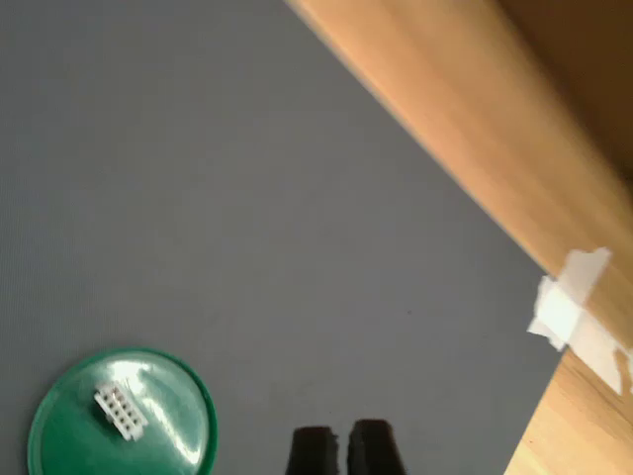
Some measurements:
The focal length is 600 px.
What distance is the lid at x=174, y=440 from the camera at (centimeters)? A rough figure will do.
Depth: 30 cm.
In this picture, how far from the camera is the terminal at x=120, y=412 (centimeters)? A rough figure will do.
Looks like 30 cm.
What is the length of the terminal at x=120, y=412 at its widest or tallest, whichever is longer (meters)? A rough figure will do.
My estimate is 0.03 m.
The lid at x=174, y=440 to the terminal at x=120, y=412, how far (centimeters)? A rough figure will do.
roughly 3 cm
